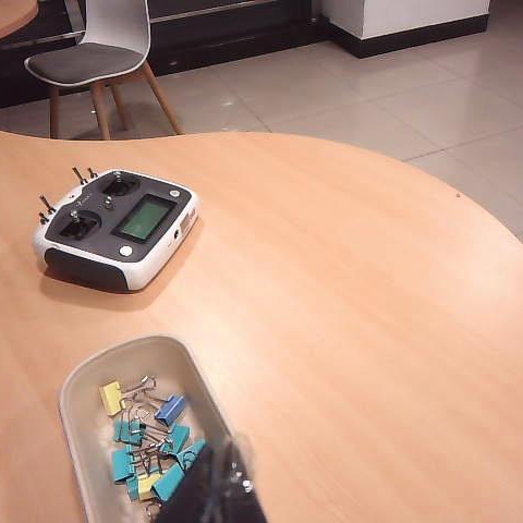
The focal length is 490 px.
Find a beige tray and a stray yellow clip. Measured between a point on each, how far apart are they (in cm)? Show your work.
Beige tray: pixel (161, 356), depth ≈ 45.2 cm
Stray yellow clip: pixel (110, 392), depth ≈ 43.9 cm
Gap across the image ≈ 5.1 cm
Depth gap = 45.2 - 43.9 = 1.3 cm
Total distance = √(gap across the image² + depth gap²) = √(5.1² + 1.3²) = 5.3 cm
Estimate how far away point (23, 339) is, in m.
0.52
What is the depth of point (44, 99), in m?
2.84
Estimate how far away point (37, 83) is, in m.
2.77
